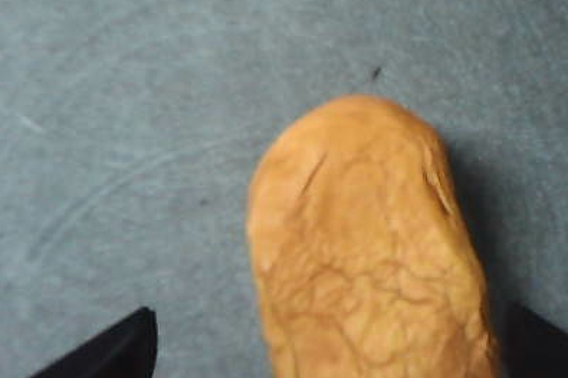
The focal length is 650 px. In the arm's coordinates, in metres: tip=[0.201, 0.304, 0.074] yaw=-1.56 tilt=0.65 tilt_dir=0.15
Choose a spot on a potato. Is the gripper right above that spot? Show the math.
Potato: pixel (368, 303)
Going straight down, the gripper lands at: (335, 327)
Error right in the picture: about 0.006 m
Error up in the picture: about 0.004 m
Picture right, in the arm's axes = (cos(yaw), sin(yaw)) = (cos(-1.56), sin(-1.56)) = (0.011, -1.000)
Picture up, in the arm's axes = (-sin(yaw), cos(yaw)) = (1.000, 0.011)
Move = error right * picture right + error up * picture up = 0.006 * (0.011, -1.000) + 0.004 * (1.000, 0.011) = (0.004, -0.006) m
Goal = tip + move = (0.201, 0.304) + (0.004, -0.006) = (0.205, 0.298) m
Distance to move = sqrt(0.004^2 + (-0.006)^2) = 0.007 m
Lined up (within 0.02 m)? 0.007 < 0.02, so yes
